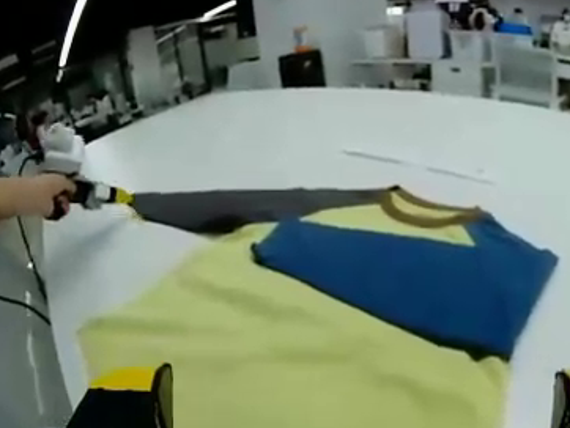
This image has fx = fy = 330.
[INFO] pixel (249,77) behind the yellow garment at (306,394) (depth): 1.89 m
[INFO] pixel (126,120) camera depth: 4.92 m
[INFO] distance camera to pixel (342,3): 2.94 m
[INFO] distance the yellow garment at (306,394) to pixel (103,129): 5.58 m
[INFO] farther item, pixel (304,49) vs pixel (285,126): pixel (304,49)
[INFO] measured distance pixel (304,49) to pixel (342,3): 0.70 m
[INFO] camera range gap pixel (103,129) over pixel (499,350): 4.51 m
